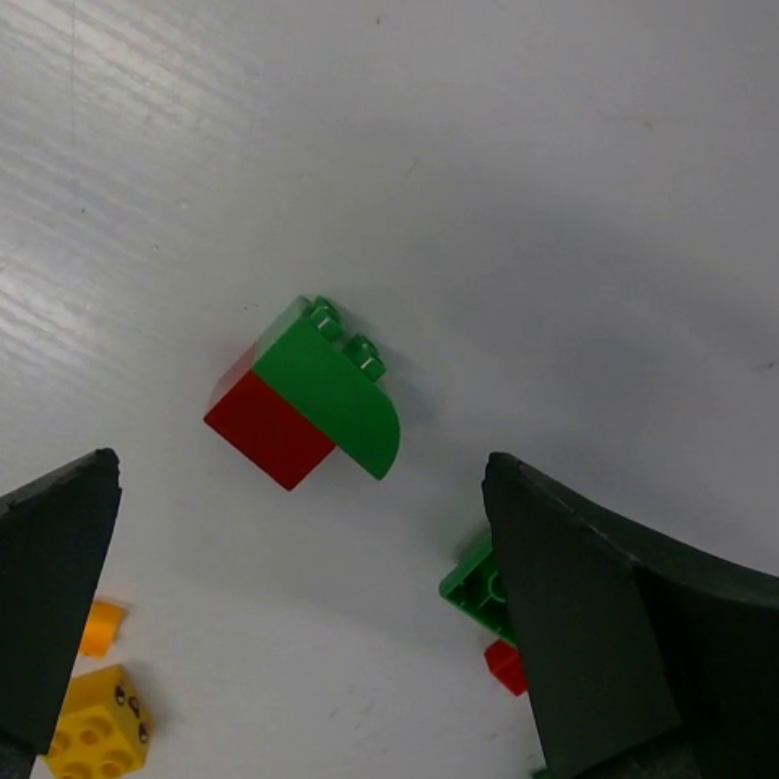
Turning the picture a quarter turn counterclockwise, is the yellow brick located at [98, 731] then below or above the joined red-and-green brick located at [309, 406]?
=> below
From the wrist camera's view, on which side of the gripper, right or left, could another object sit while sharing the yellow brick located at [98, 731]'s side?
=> left
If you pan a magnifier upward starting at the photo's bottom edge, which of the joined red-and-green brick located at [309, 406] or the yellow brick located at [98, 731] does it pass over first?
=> the yellow brick
